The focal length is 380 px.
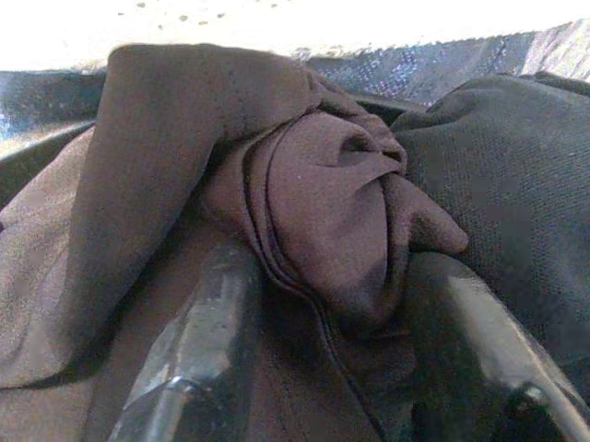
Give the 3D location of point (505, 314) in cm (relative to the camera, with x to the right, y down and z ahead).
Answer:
(3.8, 1.7, 6.6)

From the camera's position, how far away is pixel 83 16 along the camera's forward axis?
11.2cm

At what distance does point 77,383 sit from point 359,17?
0.170m

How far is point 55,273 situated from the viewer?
0.340 ft

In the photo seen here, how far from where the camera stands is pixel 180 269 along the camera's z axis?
10.0 centimetres

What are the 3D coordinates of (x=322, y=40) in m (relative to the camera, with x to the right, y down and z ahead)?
(0.012, -0.077, 0.159)

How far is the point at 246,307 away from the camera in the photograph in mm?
71

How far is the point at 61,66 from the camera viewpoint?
0.419 feet

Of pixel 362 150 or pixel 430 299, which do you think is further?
pixel 362 150

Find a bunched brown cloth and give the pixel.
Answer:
(313, 185)

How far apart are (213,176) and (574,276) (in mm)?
90

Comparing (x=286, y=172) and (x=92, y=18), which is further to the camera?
(x=92, y=18)

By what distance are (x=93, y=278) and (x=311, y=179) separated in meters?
0.057

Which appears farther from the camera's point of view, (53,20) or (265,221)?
(53,20)

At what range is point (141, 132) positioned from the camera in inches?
3.26

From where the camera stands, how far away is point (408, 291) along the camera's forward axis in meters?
0.090

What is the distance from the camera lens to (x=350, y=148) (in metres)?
0.097
